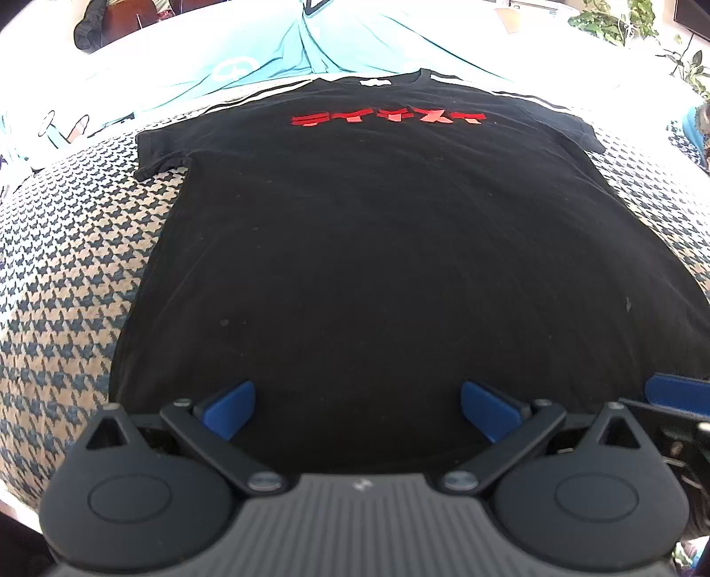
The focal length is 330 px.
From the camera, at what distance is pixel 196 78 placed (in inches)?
15.06

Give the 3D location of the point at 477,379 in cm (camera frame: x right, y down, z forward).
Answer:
(5.6, 3.5, 15.1)

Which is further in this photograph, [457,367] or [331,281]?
[331,281]

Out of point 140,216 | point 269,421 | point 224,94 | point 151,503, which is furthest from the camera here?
point 224,94

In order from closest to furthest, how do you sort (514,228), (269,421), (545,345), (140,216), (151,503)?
1. (151,503)
2. (269,421)
3. (545,345)
4. (514,228)
5. (140,216)

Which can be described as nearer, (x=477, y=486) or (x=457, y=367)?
(x=477, y=486)

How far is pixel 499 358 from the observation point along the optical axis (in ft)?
0.513

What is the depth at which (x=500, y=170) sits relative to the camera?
0.850ft

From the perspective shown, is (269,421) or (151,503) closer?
(151,503)

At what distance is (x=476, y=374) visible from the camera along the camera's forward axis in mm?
152

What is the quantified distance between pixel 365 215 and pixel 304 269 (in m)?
0.061

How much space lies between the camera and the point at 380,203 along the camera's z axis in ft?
0.743

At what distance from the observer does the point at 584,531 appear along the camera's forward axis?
3.6 centimetres

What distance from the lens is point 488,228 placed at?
0.212 metres

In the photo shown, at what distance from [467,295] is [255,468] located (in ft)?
0.489

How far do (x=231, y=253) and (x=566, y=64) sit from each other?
660mm

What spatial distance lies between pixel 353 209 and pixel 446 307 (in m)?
0.098

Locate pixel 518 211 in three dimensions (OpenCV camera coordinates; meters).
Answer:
(0.119, -0.073, 0.225)

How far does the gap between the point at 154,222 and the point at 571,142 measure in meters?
0.447

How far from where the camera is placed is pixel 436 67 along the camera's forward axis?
16.52 inches

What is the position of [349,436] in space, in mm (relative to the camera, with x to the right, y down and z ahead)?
(-6, 57, 137)

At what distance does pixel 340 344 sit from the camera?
16.2cm

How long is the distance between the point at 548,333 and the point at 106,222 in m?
0.373
